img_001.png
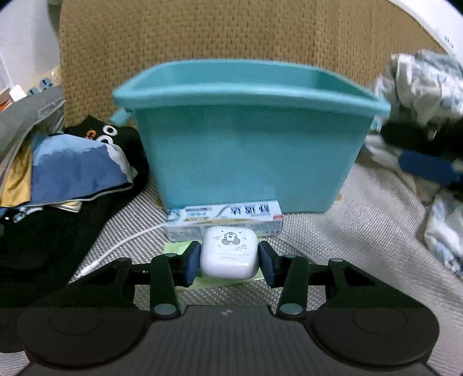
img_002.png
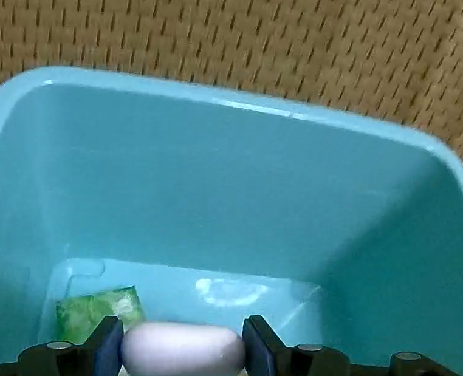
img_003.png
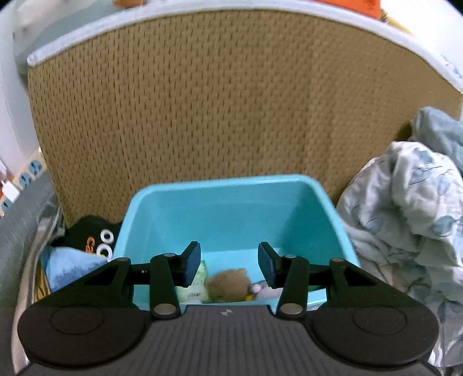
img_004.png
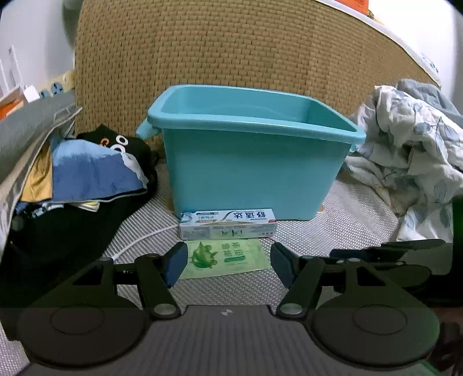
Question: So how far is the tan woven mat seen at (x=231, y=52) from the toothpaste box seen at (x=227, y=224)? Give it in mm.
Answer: 350

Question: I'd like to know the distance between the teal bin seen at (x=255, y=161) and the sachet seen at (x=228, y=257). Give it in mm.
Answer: 115

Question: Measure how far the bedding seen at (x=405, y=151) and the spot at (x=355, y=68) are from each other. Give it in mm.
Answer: 262

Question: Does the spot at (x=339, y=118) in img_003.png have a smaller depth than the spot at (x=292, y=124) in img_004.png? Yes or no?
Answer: No.

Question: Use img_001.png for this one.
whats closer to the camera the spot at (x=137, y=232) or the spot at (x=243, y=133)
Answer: spot at (x=243, y=133)

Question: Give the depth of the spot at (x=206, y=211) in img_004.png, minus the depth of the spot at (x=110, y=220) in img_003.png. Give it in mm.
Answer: -148

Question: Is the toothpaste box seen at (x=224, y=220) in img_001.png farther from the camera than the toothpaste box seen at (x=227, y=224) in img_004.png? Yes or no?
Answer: No.

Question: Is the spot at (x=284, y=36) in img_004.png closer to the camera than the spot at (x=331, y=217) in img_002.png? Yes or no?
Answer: No.

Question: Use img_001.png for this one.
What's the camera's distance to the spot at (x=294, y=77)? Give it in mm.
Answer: 280

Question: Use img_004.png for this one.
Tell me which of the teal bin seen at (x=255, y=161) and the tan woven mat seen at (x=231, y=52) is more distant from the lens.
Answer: tan woven mat

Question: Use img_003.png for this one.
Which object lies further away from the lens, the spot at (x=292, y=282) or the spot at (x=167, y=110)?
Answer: spot at (x=167, y=110)

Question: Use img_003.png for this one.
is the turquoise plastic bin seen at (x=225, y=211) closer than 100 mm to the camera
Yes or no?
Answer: No.

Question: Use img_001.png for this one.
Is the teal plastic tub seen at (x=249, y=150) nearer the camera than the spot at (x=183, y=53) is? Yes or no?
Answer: Yes.

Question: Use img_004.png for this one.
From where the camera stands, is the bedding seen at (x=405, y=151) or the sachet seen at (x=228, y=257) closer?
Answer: sachet

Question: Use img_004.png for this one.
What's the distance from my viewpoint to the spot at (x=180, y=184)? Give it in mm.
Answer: 255

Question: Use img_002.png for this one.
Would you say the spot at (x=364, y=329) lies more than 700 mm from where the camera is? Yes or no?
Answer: No.

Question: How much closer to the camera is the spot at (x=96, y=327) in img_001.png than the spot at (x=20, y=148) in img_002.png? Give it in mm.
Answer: 156

